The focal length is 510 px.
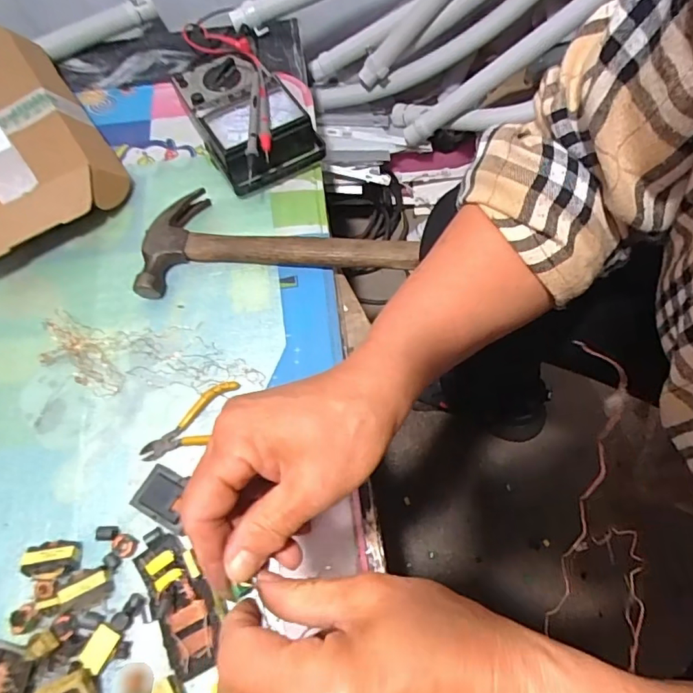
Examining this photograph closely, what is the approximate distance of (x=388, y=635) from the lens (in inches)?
7.43

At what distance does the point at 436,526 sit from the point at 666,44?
2.079 ft

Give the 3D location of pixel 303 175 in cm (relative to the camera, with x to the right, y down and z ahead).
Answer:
(-5.0, -20.0, 59.6)

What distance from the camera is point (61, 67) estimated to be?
69.8cm

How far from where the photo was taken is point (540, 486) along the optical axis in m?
0.719

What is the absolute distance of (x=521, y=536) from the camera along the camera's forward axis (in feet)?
2.290

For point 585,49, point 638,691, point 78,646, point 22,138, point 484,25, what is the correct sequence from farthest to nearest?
1. point 484,25
2. point 22,138
3. point 78,646
4. point 585,49
5. point 638,691

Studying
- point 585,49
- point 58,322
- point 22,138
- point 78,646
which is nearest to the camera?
point 585,49

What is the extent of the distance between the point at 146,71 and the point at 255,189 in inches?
10.52

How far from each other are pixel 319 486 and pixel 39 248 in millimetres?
491

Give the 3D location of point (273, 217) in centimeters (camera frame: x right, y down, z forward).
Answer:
(-8.1, -14.3, 56.9)

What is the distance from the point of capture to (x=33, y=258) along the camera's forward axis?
56.0cm

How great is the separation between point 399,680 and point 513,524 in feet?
1.922

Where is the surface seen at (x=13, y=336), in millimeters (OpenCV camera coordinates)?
(-339, -10, 531)

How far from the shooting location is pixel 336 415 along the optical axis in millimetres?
235

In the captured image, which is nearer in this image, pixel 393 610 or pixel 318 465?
pixel 393 610

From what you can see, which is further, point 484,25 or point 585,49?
point 484,25

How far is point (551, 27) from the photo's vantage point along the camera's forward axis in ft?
2.196

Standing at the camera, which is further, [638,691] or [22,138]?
[22,138]

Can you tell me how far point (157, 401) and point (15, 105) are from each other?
38.7cm

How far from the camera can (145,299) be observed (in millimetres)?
540

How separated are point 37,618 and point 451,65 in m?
0.896

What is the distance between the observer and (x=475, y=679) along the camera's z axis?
0.613 feet
